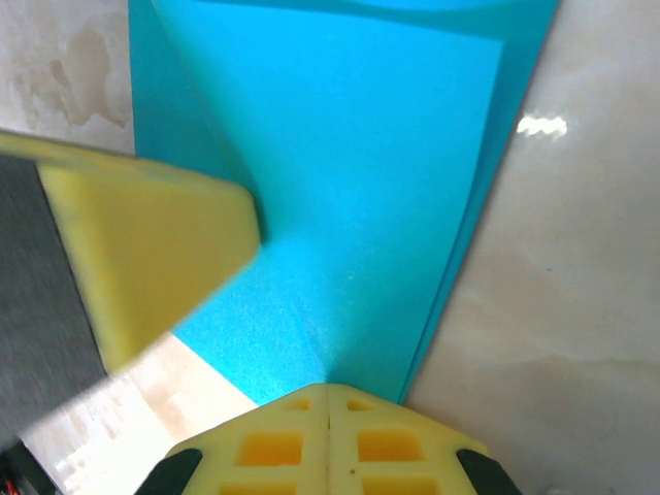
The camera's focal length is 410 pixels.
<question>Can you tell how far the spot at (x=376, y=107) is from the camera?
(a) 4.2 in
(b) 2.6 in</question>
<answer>b</answer>
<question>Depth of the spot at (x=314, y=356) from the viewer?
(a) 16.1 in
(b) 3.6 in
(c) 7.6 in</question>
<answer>b</answer>
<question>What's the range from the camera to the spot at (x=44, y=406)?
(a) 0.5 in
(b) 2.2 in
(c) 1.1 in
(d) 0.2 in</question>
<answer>b</answer>
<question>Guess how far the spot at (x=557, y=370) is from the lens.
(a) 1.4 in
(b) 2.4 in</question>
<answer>b</answer>
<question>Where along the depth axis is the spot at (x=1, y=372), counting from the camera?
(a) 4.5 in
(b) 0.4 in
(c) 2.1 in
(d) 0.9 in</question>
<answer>c</answer>
